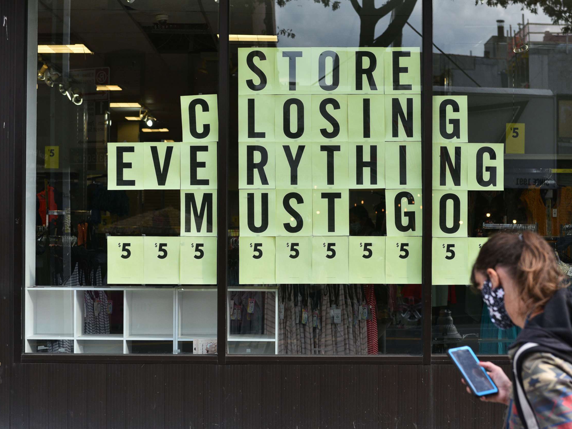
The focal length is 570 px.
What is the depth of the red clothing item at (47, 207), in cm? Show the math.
Edge pixels: (45, 186), (51, 221)
Actual size ≈ 32.1 cm
Size in pixels = √((51 − 45)² + (221 − 186)²) = 36 px
Distance = focal length × actual size ÷ size in pixels = 570 × 32.1 ÷ 36 = 508.2 cm
